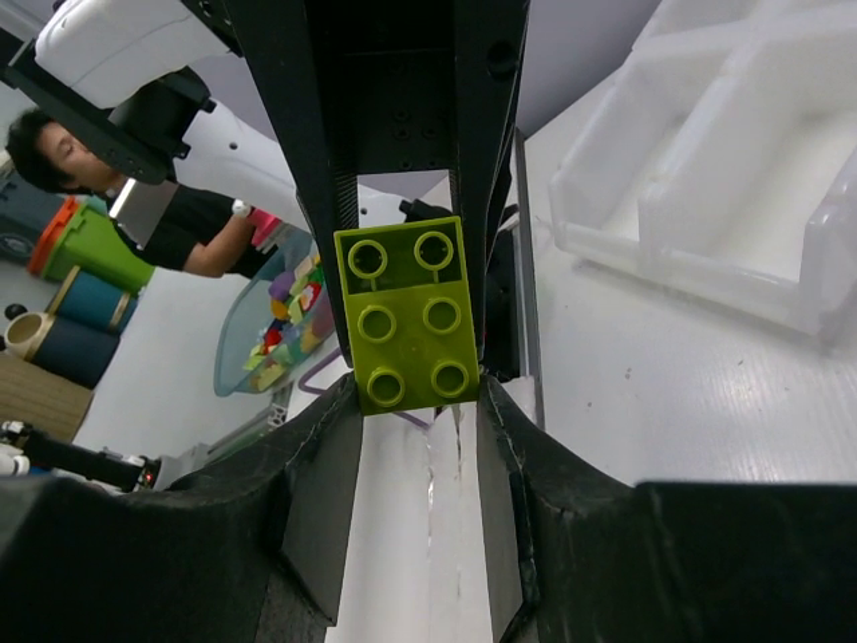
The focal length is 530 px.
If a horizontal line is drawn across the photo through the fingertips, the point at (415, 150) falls above it.
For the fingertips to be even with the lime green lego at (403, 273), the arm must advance 10 mm.
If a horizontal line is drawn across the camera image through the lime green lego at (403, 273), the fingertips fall below it.
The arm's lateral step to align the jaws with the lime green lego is 3 mm left.
